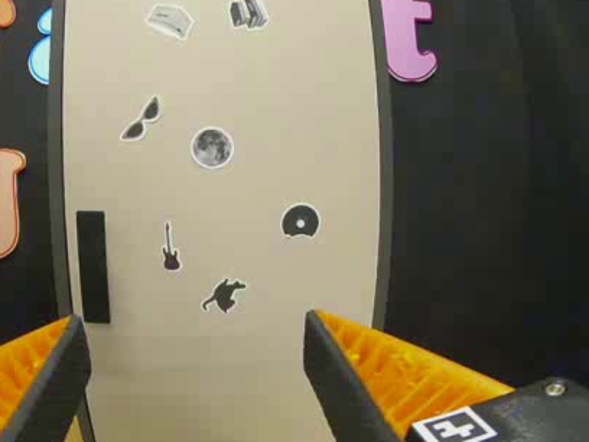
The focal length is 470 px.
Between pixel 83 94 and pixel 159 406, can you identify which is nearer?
pixel 83 94

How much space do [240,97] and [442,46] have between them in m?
0.830

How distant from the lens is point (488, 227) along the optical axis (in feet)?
3.832

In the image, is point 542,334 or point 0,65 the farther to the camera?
point 542,334

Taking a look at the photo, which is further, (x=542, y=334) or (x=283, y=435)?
(x=542, y=334)

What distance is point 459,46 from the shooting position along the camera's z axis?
1079 millimetres

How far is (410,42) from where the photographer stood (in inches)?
41.39

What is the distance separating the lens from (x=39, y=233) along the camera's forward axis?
2.905ft

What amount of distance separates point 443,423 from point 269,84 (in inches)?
16.61

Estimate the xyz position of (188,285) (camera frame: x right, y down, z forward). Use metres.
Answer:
(-0.104, 0.078, 0.473)

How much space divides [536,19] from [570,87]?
0.227 metres

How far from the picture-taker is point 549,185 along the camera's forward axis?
41.92 inches

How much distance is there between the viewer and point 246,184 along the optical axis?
467 millimetres

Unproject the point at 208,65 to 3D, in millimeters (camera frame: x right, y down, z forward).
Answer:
(-82, -174, 436)

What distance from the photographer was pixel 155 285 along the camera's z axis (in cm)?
46.4

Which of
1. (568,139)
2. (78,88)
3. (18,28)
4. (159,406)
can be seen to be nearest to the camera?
(78,88)

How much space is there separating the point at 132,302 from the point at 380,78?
1.221 feet

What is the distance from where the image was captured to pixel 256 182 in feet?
1.539

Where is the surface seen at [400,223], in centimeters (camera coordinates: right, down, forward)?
(25.3, 1.4, 111.2)

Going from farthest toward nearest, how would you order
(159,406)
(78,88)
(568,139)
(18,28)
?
(568,139)
(18,28)
(159,406)
(78,88)

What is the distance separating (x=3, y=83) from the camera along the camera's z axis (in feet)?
2.703

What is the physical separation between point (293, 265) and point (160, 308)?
5.72 inches

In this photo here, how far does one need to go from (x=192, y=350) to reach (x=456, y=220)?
2.773 ft
